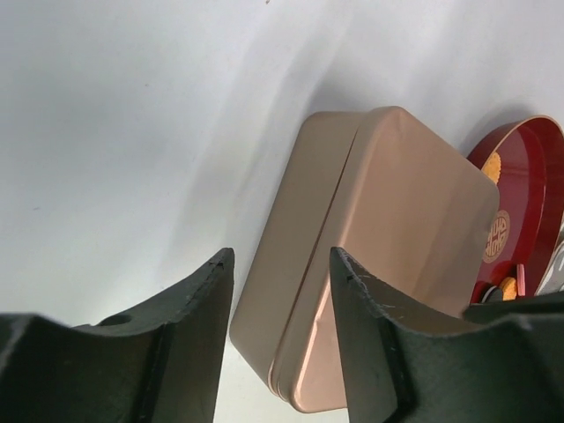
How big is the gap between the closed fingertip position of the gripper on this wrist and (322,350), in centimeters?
7.3

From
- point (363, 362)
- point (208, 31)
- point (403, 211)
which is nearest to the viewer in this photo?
point (363, 362)

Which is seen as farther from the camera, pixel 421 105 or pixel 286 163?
pixel 421 105

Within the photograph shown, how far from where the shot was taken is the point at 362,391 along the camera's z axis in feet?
0.284

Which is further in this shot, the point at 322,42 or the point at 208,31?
the point at 322,42

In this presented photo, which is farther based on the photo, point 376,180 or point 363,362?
point 376,180

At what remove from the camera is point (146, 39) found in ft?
0.543

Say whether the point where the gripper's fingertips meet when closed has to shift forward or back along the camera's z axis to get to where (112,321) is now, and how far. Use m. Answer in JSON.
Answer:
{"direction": "back", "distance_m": 0.075}

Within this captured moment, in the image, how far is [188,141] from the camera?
0.190 m

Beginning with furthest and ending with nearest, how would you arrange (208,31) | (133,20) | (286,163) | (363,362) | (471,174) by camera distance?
1. (471,174)
2. (286,163)
3. (208,31)
4. (133,20)
5. (363,362)

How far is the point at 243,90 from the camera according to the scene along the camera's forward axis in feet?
0.659

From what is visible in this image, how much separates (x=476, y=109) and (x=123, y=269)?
13.87 inches

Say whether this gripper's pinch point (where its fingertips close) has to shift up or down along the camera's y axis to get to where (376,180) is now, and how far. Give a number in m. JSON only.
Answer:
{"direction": "up", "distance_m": 0.036}

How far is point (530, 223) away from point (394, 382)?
544 mm

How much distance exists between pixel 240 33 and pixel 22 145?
0.122m

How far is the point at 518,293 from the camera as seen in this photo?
0.487 meters

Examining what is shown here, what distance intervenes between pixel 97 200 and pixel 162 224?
3.6cm

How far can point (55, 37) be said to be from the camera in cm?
14.6

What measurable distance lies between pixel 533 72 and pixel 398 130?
12.78 inches

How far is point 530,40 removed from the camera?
37.2cm

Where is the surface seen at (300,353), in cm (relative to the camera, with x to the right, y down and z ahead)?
(0.8, 7.4, 18.3)

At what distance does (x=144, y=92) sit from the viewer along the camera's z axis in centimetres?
17.1

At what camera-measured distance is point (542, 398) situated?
0.032m

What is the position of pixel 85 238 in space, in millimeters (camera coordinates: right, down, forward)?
(-100, 12, 172)

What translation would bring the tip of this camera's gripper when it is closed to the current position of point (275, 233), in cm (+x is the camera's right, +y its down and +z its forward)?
(-0.4, -0.5, 7.4)

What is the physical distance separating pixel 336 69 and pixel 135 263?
179 mm

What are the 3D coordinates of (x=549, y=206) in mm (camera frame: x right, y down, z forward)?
(385, -11, 496)
